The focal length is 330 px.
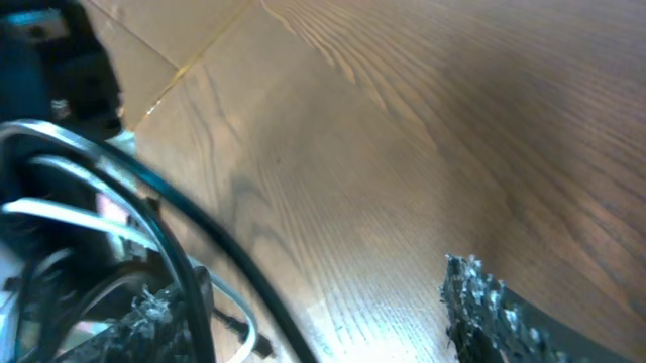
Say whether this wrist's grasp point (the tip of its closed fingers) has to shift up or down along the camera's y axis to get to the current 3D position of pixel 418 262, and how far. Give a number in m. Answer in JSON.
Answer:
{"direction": "down", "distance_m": 0.035}

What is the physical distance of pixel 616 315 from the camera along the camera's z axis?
19.5 centimetres

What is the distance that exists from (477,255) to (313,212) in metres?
0.18

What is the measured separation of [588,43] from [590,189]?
0.446ft

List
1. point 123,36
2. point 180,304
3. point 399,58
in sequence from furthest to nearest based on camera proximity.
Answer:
point 123,36, point 399,58, point 180,304

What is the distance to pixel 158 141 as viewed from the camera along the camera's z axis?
719mm

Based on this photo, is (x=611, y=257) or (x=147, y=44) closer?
(x=611, y=257)

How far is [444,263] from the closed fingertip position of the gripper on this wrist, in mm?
201

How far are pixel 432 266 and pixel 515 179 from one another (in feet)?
0.32

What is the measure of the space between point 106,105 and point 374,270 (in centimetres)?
23.9

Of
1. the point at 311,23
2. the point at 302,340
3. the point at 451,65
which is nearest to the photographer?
the point at 302,340

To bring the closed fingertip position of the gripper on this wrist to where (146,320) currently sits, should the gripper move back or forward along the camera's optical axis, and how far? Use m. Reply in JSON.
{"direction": "back", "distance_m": 0.030}

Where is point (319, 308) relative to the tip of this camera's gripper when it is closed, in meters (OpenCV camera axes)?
(0.000, 0.088, 0.218)

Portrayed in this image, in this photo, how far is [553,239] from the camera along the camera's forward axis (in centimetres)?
22.9

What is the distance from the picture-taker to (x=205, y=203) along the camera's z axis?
0.51 meters

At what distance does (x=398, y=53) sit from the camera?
406 millimetres

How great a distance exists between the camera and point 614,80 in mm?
253

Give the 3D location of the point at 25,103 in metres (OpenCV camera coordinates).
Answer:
(-0.097, -0.025, 0.107)

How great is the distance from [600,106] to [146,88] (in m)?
0.89

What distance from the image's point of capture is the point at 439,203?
11.41 inches

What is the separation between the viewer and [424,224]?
289 millimetres

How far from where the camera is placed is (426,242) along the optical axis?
28.1 cm

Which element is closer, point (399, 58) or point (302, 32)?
point (399, 58)

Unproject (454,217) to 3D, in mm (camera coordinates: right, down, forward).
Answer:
(114, 32, 277)

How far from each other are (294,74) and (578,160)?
0.40 metres

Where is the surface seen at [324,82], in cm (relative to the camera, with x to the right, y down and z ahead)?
(0.7, -14.0, 46.7)

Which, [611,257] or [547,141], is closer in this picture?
[611,257]
